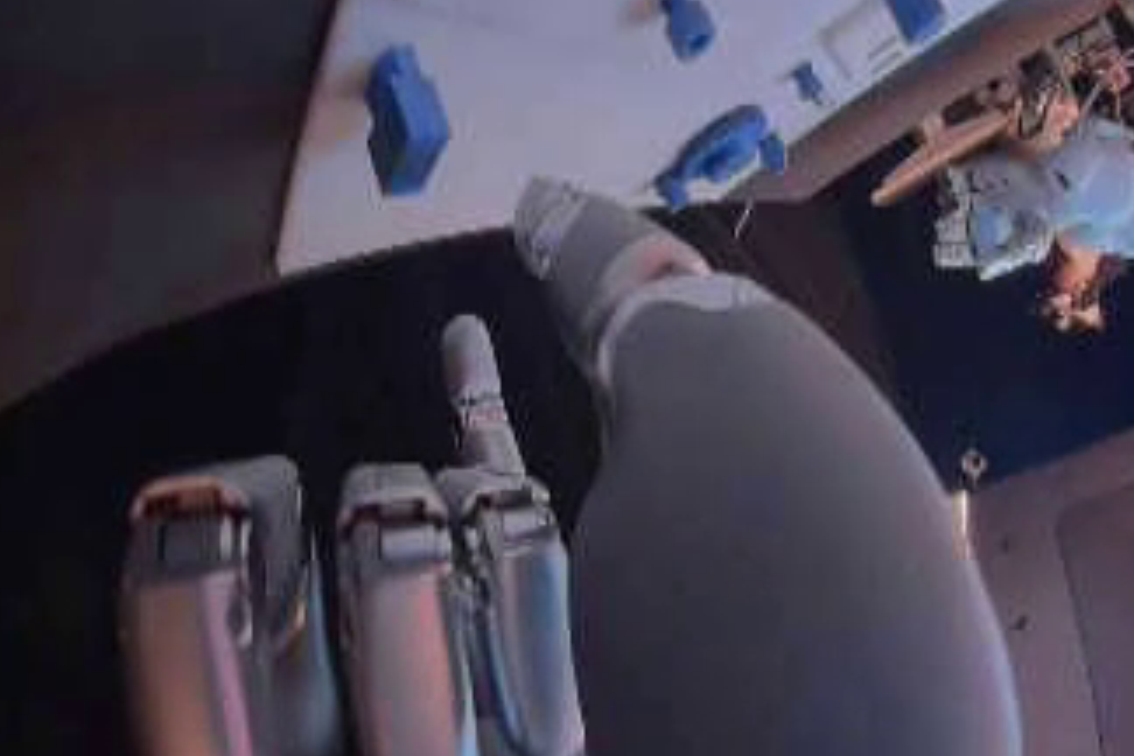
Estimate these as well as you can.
What's the depth of the blue block at <407, 124> in this frame (inches)?
3.8 in
Need to know how long the blue block at <407, 124> is before moving on. Answer in inches.
1.2 in
